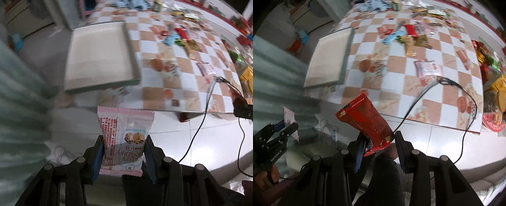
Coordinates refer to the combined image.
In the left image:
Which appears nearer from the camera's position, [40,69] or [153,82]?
[153,82]

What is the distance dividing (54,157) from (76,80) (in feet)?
2.585

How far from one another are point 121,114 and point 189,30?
0.619 meters

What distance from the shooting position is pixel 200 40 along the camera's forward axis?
1.350ft

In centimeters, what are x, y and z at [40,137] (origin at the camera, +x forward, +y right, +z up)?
(64.5, -65.7, -24.8)

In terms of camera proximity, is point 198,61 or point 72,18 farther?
point 72,18

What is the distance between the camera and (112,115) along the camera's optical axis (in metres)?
0.099

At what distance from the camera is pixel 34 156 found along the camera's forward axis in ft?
1.749

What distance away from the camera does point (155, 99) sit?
0.302 meters

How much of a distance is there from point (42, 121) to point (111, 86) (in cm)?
76.7

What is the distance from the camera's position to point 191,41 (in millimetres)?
401

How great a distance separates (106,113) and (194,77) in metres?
0.358

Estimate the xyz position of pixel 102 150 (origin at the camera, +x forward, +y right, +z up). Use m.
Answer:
(0.099, -0.023, -0.045)

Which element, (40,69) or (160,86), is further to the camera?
(40,69)

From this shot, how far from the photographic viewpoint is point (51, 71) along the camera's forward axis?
981 millimetres

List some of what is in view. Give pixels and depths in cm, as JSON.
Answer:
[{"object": "tray", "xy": [97, 58], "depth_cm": 33.6}]

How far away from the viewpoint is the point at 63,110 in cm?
84.6

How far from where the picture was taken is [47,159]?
2.275 ft
